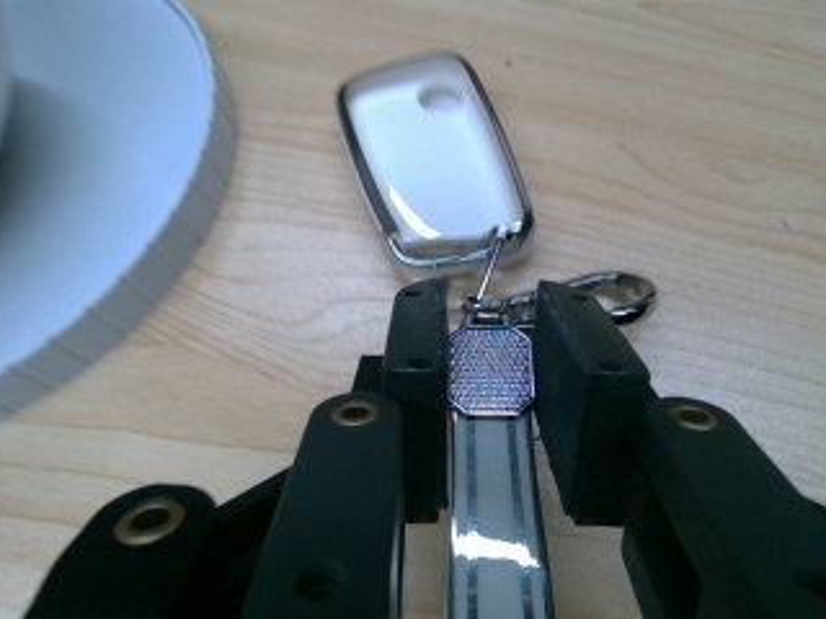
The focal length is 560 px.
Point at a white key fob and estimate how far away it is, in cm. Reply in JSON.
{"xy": [434, 156], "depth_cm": 14.7}
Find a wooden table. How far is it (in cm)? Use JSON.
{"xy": [804, 156], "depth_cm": 15.6}
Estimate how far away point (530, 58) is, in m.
0.177
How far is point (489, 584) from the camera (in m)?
0.071
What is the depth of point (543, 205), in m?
0.153
